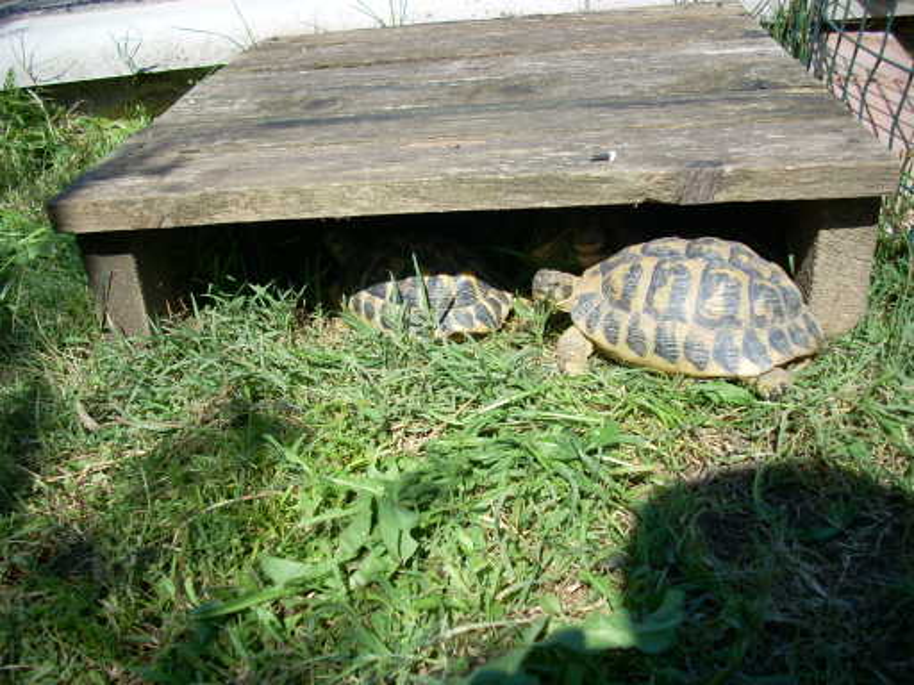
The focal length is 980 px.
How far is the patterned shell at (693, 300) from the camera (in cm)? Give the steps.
Edges: (566, 312), (818, 324)
True span ~ 19.1 cm
Span in the image = sqrt((818 - 566)**2 + (324 - 312)**2) = 252 px
Distance = focal length * true span / span in the image = 980 * 19.1 / 252 = 74.3 cm
